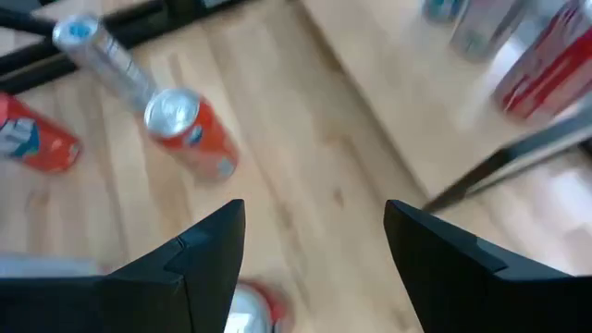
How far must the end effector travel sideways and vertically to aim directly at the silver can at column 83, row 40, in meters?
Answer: left: 0.238 m and up: 0.067 m
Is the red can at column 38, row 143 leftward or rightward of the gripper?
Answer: left
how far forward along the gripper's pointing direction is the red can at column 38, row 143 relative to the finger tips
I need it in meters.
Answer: 0.246 m
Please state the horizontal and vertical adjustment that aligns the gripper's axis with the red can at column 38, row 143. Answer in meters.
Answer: left: 0.318 m and down: 0.048 m
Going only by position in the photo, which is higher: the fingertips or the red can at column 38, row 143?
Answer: the red can at column 38, row 143
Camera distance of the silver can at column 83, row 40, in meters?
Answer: 0.321 m
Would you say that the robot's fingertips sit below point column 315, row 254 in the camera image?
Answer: no
